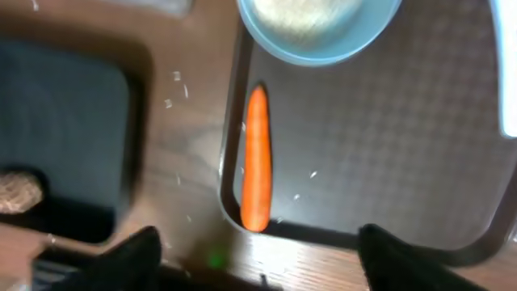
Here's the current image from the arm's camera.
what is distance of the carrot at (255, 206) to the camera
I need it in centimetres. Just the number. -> 26.0
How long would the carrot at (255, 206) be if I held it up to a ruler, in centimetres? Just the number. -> 14.3
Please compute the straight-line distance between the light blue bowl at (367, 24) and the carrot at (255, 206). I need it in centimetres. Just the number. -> 18.7
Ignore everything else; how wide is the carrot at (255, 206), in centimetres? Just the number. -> 2.5
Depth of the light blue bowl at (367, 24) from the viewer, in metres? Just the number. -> 0.206
